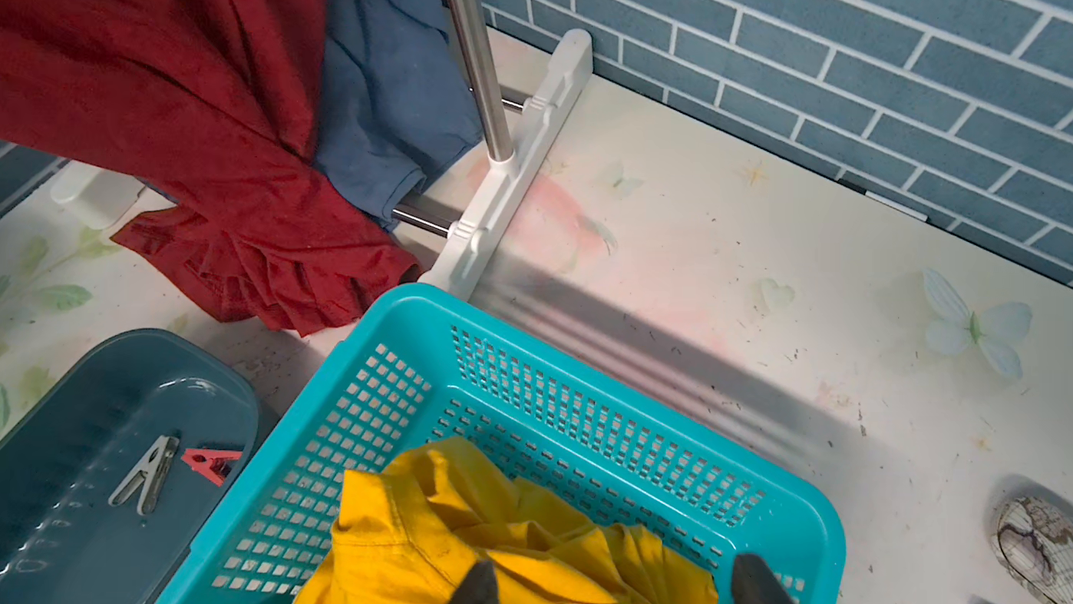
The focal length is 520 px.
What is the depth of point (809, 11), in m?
0.457
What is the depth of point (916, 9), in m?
0.412
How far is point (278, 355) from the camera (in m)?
0.464
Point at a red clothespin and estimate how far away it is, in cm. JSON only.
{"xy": [210, 462], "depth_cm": 41.4}
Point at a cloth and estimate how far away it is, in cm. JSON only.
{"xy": [605, 600], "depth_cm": 32.2}
